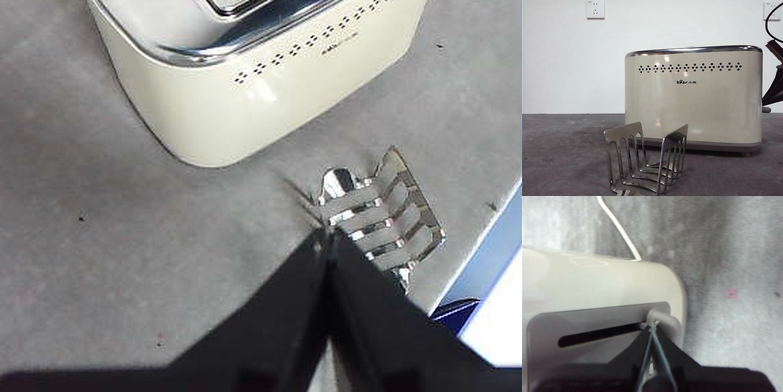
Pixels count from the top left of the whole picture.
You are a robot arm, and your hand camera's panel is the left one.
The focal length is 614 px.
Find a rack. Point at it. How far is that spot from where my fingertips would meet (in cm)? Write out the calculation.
Where the fingertips would meet: at (327, 247), depth ~ 13.3 cm
Rack: at (381, 217), depth ~ 49.9 cm
Ahead = object depth - fingertip depth = 49.9 - 13.3 = 36.6 cm
Right of the fingertips ~ 4.4 cm
Down from the fingertips ~ 5.0 cm
Straight-line distance = sqrt(ahead**2 + right**2 + down**2) = sqrt(36.6**2 + 4.4**2 + 5.0**2) = 37.2 cm
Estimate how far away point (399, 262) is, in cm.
48.3
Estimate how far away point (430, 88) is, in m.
0.563
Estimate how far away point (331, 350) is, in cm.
12.7
